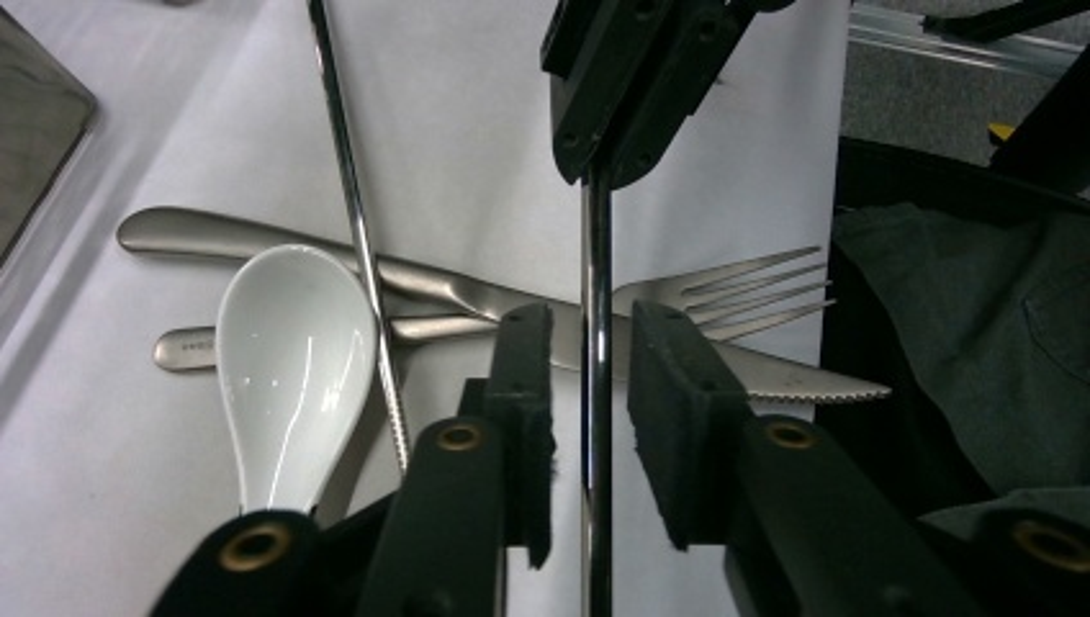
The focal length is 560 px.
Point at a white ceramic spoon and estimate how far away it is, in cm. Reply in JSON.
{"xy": [289, 358], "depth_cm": 16.0}
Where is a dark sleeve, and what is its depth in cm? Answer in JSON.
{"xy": [978, 335], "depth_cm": 22.4}
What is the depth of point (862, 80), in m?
1.04
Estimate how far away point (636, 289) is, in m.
0.17
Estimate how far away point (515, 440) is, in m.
0.07
